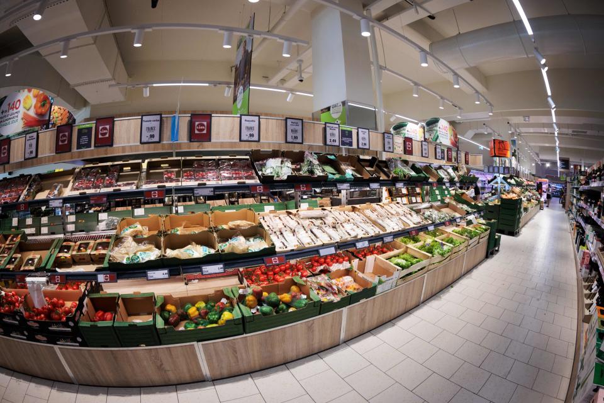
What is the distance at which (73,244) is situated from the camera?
256cm

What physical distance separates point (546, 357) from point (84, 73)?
9.87 meters

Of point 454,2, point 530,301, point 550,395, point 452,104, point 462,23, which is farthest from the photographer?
point 452,104

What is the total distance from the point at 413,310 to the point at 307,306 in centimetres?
189

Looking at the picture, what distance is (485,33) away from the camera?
18.4 feet

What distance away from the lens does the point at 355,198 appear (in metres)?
4.95

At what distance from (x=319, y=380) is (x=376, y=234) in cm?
166

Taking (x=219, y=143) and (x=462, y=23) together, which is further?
(x=462, y=23)

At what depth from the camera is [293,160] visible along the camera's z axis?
10.0 feet

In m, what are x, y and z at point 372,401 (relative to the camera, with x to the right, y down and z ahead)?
(0.58, 1.65, 2.11)

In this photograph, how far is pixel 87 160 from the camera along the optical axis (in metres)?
7.87

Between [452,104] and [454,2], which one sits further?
[452,104]

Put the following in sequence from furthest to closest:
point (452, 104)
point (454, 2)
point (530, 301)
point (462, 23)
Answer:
1. point (452, 104)
2. point (462, 23)
3. point (454, 2)
4. point (530, 301)

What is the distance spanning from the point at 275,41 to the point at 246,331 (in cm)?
807

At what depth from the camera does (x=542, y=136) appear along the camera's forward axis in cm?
1894

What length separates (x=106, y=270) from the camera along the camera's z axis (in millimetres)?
1996

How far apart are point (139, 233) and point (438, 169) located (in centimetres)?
560

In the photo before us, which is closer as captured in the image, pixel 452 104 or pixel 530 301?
pixel 530 301

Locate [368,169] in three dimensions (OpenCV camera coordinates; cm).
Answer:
(95, -46, 364)

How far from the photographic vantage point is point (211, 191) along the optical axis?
7.84 feet

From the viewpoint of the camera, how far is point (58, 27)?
459 cm

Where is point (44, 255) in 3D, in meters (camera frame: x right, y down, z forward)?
(-2.62, 0.55, 2.59)

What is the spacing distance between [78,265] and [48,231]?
0.80 meters
